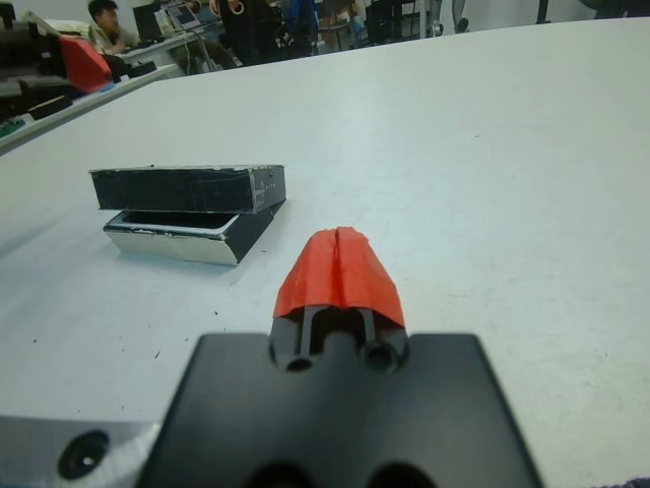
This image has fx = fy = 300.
Depth of the surface at 447,236 from the viewer? Measure in mm.
Roughly 153 millimetres.
Depth of the surface at 55,218 from the viewer? Measure in mm.
Roughly 276 millimetres.
Depth of the surface at 546,322 from the viewer? Measure in mm.
Roughly 111 millimetres.
Depth of the surface at 343,214 from the viewer? Measure in mm.
Roughly 187 millimetres.
Depth of the surface at 320,70 from the viewer? Measure in mm.
Roughly 451 millimetres.
Depth of the surface at 446,199 from the viewer? Measure in mm.
Roughly 175 millimetres.
what is distance of the surface at 529,51 to the camera
Measure in mm.
That's 329 millimetres.
